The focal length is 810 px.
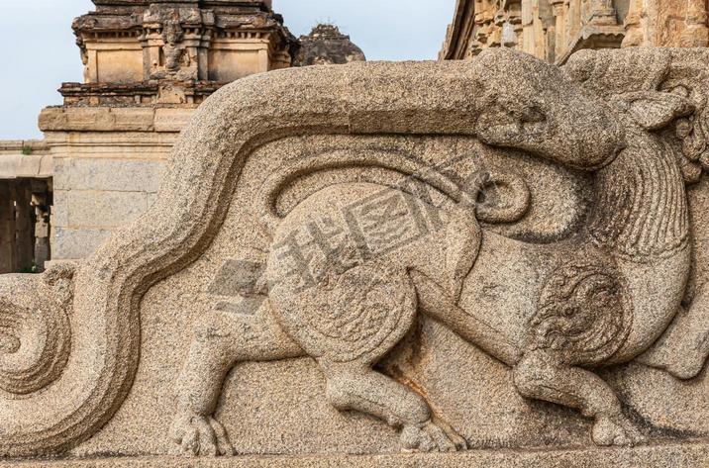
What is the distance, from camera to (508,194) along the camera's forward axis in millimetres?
2787

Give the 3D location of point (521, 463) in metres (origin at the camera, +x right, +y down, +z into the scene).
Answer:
(0.55, 0.75, 2.66)

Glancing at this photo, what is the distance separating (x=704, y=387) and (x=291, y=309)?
4.83 feet

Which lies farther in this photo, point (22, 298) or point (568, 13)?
point (568, 13)

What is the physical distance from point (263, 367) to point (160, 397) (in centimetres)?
36

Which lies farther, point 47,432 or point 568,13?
point 568,13

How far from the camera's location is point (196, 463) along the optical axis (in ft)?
8.59

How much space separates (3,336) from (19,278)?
20 cm

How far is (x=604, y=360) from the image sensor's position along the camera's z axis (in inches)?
108

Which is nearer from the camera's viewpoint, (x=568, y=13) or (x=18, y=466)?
(x=18, y=466)

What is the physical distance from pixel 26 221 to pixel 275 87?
6.25m

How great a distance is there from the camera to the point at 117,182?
22.7 ft

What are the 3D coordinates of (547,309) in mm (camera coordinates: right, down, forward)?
(635, 248, 2676)

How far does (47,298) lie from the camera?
109 inches

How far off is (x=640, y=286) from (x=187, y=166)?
157 cm

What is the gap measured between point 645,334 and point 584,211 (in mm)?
466

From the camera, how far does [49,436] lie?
8.91 feet

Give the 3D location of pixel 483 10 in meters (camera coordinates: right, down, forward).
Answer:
(2.67, -4.63, 16.80)

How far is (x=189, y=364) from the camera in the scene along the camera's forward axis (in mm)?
2697

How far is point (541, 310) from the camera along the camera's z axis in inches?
105

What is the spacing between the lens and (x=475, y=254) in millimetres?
2678
